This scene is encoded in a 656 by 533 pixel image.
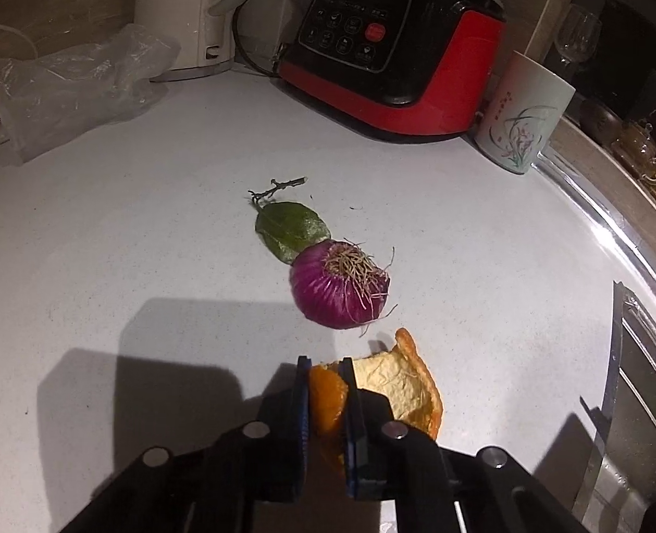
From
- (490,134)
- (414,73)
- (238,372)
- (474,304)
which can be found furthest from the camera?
(490,134)

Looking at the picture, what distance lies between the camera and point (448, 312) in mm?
169

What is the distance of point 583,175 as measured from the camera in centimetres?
32.9

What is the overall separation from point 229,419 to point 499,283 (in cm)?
18.4

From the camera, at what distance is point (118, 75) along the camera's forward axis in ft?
0.657

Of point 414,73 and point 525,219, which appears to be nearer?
point 414,73

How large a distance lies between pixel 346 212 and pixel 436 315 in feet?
0.282

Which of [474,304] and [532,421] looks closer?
[532,421]

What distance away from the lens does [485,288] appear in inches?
7.45

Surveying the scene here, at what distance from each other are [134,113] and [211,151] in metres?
0.116

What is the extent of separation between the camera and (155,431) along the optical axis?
99mm

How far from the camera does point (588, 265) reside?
0.253 m

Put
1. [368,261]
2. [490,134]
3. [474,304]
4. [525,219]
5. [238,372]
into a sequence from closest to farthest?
[238,372] → [368,261] → [474,304] → [525,219] → [490,134]

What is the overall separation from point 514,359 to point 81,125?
1.263ft

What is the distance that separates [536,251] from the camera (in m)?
0.236

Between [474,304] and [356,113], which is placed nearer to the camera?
[474,304]

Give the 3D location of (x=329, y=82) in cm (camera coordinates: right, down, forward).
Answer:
(0.2, -18.1, 27.7)

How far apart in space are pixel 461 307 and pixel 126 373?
176mm

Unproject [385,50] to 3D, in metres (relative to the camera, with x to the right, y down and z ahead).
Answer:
(0.051, -0.191, 0.233)

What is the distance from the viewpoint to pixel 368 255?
18.3 cm

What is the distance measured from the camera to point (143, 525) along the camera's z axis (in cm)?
3.9

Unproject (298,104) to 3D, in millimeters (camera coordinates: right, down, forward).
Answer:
(-30, -172, 310)

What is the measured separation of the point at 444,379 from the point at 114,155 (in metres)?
0.274
